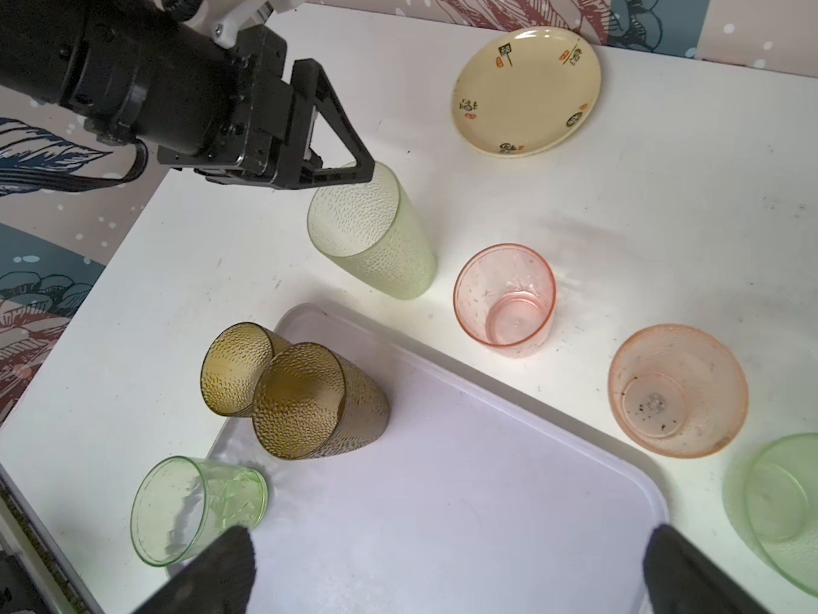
Question: How far is it, along the gripper's heading, from the fingertips to the tray seen at (437, 583)?
Answer: 132 mm

Question: How should I move, left or right, to get my gripper in line with the tray seen at (437, 583)?
Answer: left

